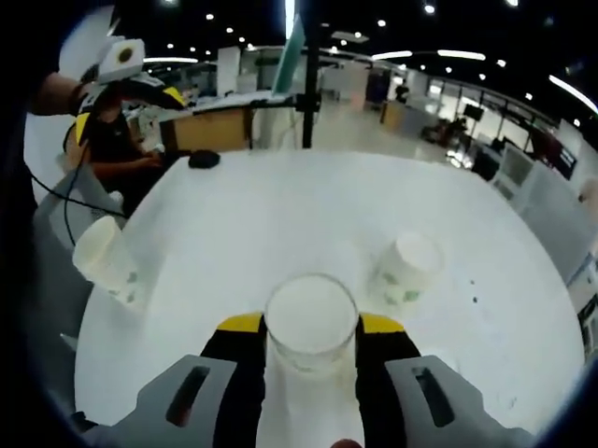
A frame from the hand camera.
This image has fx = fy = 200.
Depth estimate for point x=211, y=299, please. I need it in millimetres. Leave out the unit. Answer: 197
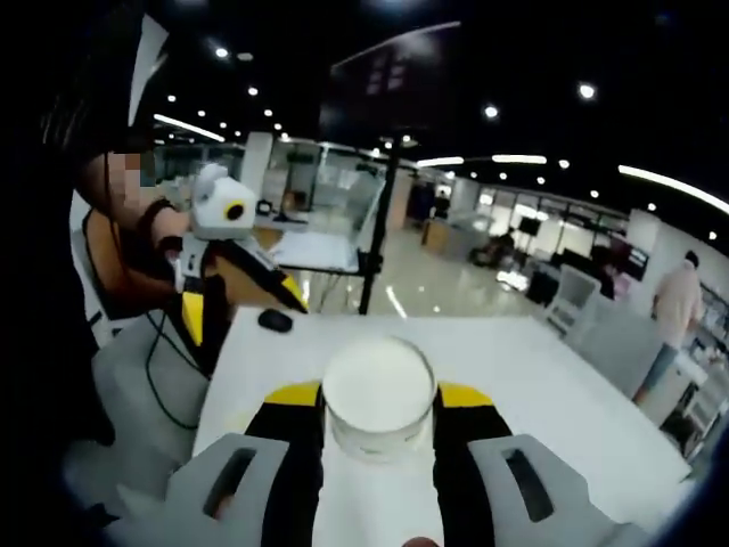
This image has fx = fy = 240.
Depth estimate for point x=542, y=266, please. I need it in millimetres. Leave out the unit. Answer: 3901
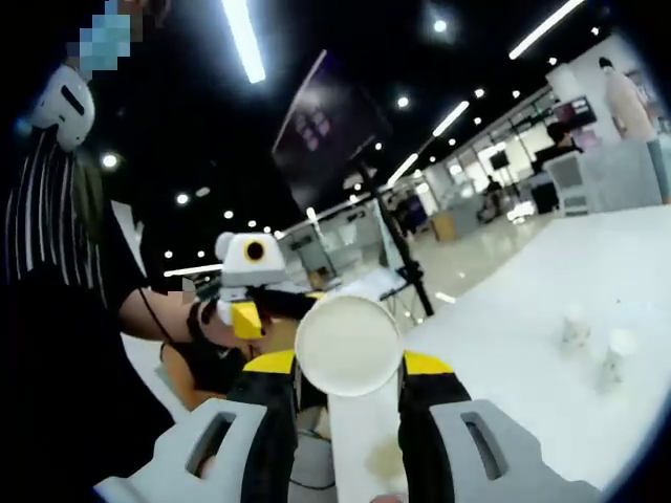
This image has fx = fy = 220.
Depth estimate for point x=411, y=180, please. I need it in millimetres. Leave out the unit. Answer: 5192
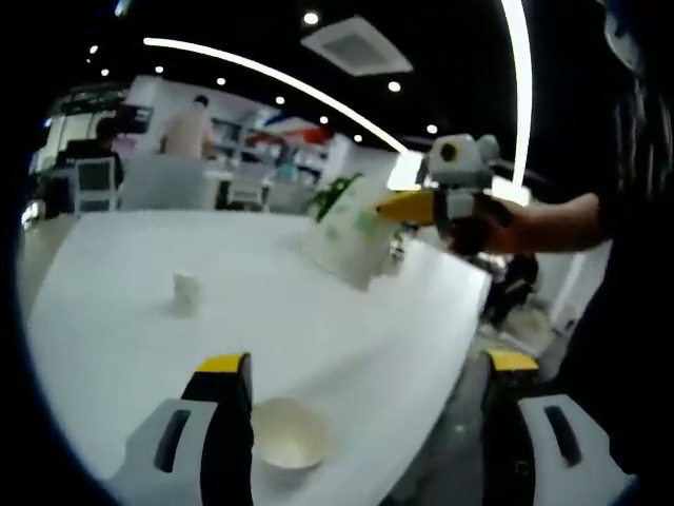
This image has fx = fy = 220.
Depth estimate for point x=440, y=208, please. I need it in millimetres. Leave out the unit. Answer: 188
